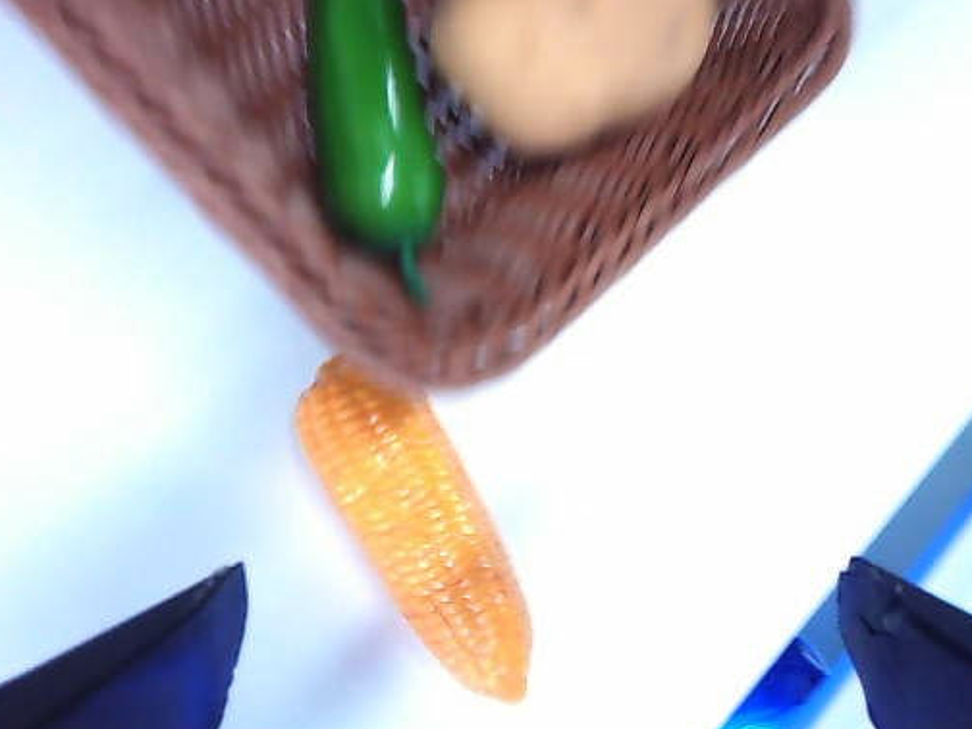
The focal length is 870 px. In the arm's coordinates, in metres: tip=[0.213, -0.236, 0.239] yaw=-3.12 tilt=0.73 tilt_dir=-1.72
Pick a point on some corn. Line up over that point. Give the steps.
Corn: at (375, 442)
Where the gripper would land: (475, 669)
Gap right in the picture ≈ -0.036 m
Gap up in the picture ≈ 0.067 m
Picture right, in the arm's axes = (cos(yaw), sin(yaw)) = (cos(-3.12), sin(-3.12)) = (-1.000, -0.022)
Picture up, in the arm's axes = (-sin(yaw), cos(yaw)) = (0.022, -1.000)
Move = gap right × picture right + gap up × picture up = -0.036 × (-1.000, -0.022) + 0.067 × (0.022, -1.000) = (0.037, -0.066) m
New position = tip + move = (0.213, -0.236) + (0.037, -0.066) = (0.250, -0.302) m
Length of the move = √(0.037² + (-0.066)²) = 0.076 m
Lined up before the move (within 0.02 m)? 0.076 ≥ 0.02, so no
